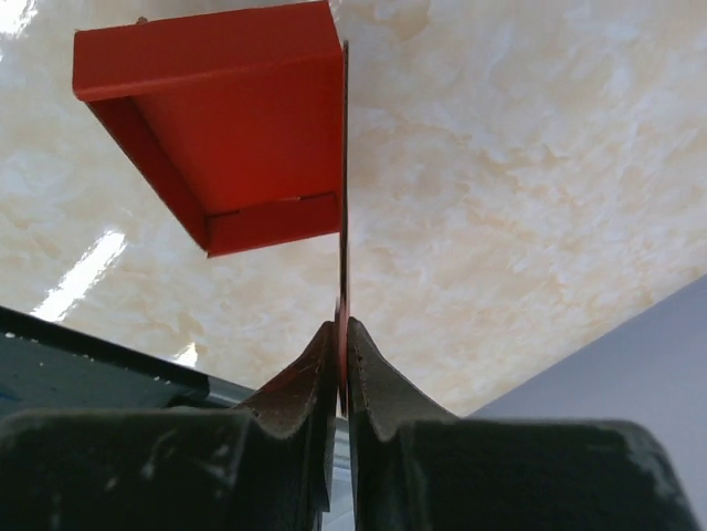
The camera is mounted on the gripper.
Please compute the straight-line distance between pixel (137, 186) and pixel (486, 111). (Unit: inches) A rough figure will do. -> Roughly 8in.
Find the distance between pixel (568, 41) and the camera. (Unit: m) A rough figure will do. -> Roughly 0.23m.
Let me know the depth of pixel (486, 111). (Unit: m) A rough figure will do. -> Roughly 0.25m.
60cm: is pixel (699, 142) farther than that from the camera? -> No.
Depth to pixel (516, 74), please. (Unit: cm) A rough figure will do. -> Roughly 24cm.
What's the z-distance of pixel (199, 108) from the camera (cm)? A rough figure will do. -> Roughly 16cm.
